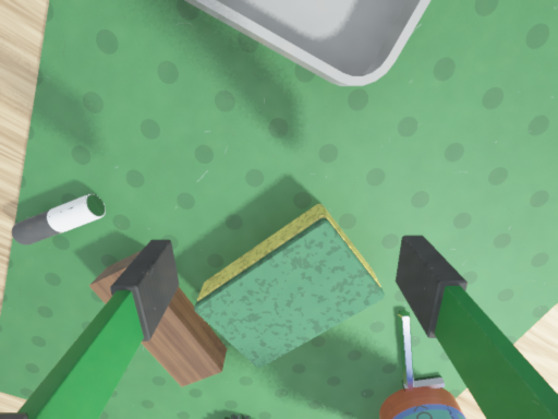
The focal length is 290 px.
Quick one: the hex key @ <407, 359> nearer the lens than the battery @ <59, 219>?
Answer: no
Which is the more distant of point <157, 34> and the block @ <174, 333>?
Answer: the block @ <174, 333>
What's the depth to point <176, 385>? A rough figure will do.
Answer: 23 cm
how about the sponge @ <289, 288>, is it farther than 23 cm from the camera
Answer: no
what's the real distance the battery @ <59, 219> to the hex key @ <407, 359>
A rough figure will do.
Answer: 24 cm
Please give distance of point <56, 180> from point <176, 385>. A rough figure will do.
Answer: 17 cm
